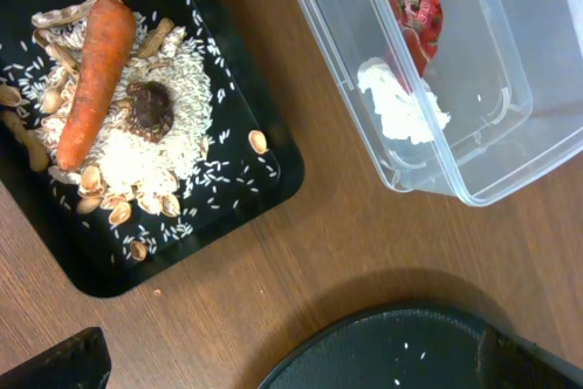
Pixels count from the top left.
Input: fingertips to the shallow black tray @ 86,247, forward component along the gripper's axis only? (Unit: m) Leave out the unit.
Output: 0.178
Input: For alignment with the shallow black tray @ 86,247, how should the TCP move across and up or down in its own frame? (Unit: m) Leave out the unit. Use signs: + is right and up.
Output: [-0.162, -0.081]
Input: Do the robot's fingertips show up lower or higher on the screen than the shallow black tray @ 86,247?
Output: lower
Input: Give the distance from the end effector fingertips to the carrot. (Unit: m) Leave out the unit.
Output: 0.261
